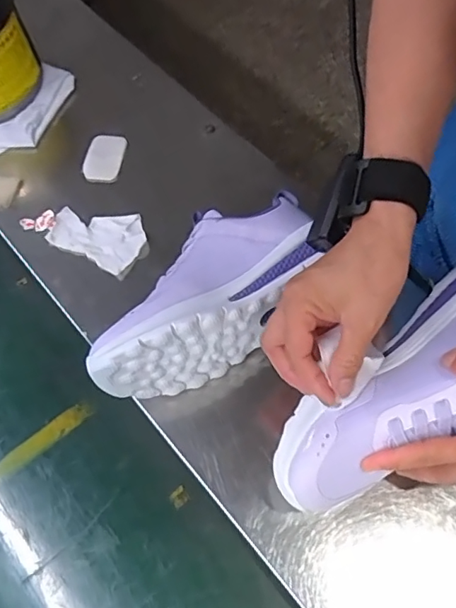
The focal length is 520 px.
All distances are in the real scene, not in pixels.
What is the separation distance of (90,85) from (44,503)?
470 millimetres

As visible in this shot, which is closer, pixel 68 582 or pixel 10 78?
pixel 68 582

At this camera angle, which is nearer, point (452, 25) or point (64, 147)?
point (452, 25)

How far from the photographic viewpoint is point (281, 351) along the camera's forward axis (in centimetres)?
36.3

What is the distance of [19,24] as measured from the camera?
0.569 meters

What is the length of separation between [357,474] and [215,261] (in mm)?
193

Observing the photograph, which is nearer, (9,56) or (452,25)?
(452,25)

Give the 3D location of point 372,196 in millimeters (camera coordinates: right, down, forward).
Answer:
(90, -65, 331)

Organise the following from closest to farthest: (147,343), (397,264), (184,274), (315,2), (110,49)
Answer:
(397,264)
(147,343)
(184,274)
(110,49)
(315,2)

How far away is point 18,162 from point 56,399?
0.275 m

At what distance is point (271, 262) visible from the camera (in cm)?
41.9

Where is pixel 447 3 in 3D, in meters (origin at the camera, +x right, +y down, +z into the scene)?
(0.130, -0.176, 0.324)

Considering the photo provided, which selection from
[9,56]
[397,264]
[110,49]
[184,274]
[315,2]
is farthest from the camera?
[315,2]

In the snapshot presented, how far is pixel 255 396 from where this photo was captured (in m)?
0.530

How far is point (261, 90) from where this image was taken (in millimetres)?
1587

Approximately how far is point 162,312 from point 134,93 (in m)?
0.351

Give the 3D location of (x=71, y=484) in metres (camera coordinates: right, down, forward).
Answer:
(-0.138, 0.160, 0.444)

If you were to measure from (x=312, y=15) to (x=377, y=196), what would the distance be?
1591mm

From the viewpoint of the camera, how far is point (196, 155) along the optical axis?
602 millimetres

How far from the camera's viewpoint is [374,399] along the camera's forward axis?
346 millimetres

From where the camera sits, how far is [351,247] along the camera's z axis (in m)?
0.334

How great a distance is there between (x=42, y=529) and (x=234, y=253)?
284mm

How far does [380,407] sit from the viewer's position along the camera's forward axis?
0.340 meters
